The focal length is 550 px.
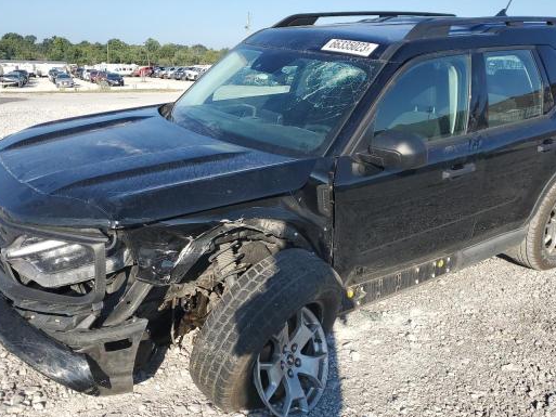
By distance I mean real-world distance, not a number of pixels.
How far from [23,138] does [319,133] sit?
1.85 m

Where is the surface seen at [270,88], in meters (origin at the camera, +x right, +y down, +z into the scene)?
(-0.05, -0.80, 3.67)

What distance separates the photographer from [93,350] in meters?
2.43

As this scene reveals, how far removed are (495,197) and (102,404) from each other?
2.89 meters

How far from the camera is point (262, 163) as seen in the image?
284cm

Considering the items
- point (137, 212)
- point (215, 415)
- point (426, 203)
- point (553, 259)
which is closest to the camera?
point (137, 212)

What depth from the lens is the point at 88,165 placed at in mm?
2781

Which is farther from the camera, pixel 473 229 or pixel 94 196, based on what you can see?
pixel 473 229

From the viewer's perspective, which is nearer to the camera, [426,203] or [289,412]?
[289,412]

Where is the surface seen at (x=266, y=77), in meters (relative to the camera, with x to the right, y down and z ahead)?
(-0.08, -0.90, 3.78)

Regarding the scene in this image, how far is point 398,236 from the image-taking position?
3.36 meters

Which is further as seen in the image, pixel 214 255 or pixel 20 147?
pixel 20 147

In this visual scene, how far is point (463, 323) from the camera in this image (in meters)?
3.88

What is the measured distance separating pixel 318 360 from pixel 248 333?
1.80 ft

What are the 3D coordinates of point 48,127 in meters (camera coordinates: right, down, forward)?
(-1.55, -0.55, 3.72)

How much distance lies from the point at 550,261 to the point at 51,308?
158 inches

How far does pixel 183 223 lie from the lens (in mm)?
2435

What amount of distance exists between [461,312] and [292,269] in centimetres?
187

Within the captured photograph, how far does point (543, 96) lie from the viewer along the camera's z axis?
13.6ft

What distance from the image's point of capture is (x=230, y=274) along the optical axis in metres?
2.83

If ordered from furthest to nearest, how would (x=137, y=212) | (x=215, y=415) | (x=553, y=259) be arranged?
(x=553, y=259) > (x=215, y=415) > (x=137, y=212)

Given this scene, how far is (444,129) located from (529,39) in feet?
4.18

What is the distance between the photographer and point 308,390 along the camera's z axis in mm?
2952
